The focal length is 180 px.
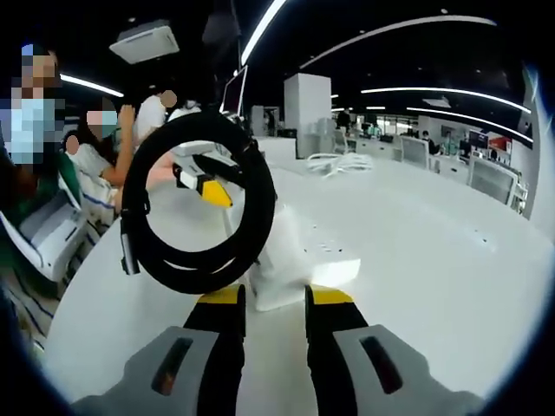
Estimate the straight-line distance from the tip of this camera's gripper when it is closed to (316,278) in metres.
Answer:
0.019

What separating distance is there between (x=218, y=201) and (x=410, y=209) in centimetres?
34.5

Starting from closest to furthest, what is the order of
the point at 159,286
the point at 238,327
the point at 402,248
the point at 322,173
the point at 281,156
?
the point at 238,327 < the point at 159,286 < the point at 402,248 < the point at 322,173 < the point at 281,156

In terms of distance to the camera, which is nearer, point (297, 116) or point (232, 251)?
point (232, 251)

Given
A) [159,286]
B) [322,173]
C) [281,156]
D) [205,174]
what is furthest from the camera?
[281,156]

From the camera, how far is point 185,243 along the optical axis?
0.684ft

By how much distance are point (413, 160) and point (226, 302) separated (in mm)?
2423

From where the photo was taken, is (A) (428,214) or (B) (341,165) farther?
(B) (341,165)

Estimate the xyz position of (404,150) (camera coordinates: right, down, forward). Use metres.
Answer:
(1.617, -0.715, 1.811)

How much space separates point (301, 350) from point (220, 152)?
1.077 feet

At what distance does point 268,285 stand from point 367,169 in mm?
571

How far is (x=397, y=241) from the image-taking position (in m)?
0.207

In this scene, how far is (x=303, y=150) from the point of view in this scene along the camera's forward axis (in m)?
4.437

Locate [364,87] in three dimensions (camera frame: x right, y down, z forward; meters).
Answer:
(2.458, -3.303, 3.848)

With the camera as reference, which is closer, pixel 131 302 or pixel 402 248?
pixel 131 302

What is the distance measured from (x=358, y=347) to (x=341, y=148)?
142.27 inches

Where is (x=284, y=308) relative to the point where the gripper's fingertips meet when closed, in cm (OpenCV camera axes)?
(-0.4, 2.5, 0.2)

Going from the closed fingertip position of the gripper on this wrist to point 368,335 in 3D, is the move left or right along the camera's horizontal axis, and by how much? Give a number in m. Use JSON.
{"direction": "right", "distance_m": 0.026}

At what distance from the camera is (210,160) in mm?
301

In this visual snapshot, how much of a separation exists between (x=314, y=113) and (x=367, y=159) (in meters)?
4.319

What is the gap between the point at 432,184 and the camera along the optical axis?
0.448 m

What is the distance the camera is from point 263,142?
2.054 m

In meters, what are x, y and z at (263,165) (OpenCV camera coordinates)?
(-0.006, -0.021, 0.091)

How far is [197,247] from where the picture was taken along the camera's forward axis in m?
0.202

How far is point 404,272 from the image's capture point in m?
0.155

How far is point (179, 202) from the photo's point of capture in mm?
330

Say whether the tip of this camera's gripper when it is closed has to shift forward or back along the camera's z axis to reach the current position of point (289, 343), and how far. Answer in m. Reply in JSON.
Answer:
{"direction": "back", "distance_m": 0.027}
